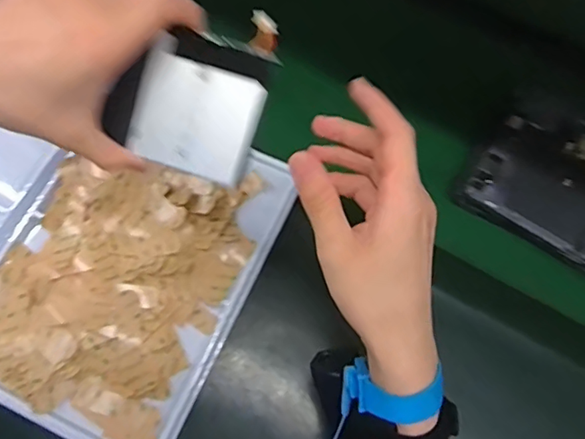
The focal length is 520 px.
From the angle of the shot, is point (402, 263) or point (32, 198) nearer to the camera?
point (402, 263)

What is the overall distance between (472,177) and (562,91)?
0.192 meters

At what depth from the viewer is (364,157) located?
36.2cm

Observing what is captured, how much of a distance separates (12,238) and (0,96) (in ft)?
0.995

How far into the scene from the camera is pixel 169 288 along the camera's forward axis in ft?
1.686

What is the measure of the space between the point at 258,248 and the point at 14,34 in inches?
12.44

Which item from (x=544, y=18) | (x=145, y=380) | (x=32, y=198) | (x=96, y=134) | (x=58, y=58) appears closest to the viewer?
(x=58, y=58)

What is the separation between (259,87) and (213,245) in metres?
0.235

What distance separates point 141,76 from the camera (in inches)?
13.32

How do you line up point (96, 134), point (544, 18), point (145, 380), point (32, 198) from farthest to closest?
point (544, 18) → point (32, 198) → point (145, 380) → point (96, 134)

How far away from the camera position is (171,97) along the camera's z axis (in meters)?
0.343

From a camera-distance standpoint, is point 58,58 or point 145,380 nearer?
point 58,58

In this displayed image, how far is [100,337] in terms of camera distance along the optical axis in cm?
50.7

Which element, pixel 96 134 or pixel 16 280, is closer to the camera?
pixel 96 134

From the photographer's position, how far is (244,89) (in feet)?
1.118

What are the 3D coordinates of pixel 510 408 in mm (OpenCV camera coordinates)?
(202, 174, 490)

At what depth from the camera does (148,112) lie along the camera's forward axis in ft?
1.128

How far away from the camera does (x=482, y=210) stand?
551 mm

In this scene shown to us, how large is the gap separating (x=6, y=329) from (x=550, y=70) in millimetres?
697

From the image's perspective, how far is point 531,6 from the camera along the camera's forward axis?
73.1 cm

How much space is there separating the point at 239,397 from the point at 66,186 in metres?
0.284

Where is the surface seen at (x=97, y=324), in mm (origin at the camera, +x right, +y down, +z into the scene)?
(-184, 98, 503)

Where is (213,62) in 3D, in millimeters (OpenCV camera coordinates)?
(-52, -102, 336)
